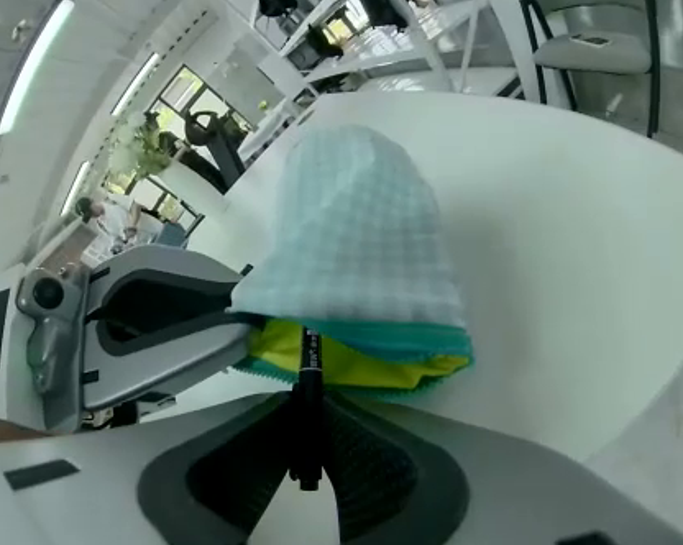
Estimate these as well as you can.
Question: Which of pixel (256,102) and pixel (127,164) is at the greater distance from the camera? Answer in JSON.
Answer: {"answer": "pixel (256,102)"}

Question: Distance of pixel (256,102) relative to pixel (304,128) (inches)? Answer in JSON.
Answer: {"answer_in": 199.7}

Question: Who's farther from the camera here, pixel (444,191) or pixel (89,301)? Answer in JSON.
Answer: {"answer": "pixel (444,191)"}

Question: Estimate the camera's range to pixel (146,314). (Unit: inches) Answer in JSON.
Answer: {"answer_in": 5.0}

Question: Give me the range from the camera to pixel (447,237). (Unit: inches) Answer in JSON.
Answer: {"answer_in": 6.1}

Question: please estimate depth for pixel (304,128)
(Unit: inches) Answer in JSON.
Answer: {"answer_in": 20.1}

